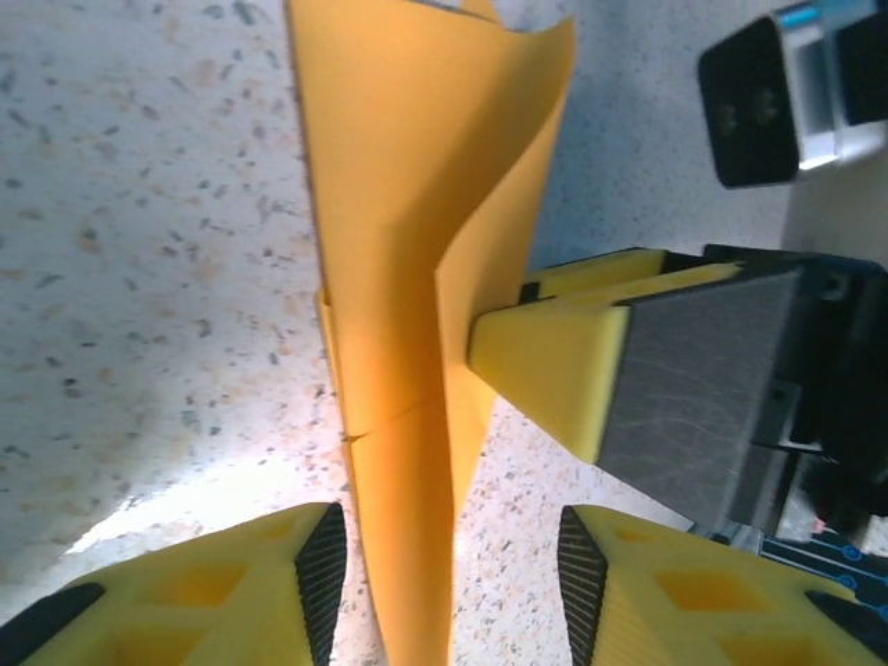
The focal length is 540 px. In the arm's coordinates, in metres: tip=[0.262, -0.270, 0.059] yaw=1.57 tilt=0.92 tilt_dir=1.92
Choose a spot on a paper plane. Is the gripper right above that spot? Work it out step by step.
Paper plane: at (403, 278)
Spot straight below the gripper: (288, 455)
Gap right in the image ≈ 0.036 m
Gap up in the image ≈ 0.038 m
Image right, in the arm's axes = (cos(yaw), sin(yaw)) = (cos(1.57), sin(1.57)) = (0.001, 1.000)
Image up, in the arm's axes = (-sin(yaw), cos(yaw)) = (-1.000, 0.001)
Move = gap right · image right + gap up · image up = 0.036 · (0.001, 1.000) + 0.038 · (-1.000, 0.001) = (-0.038, 0.036) m
New position = tip + move = (0.262, -0.270) + (-0.038, 0.036) = (0.224, -0.234) m
Length of the move = √((-0.038)² + 0.036²) = 0.052 m
Lined up (within 0.02 m)? 0.052 ≥ 0.02, so no
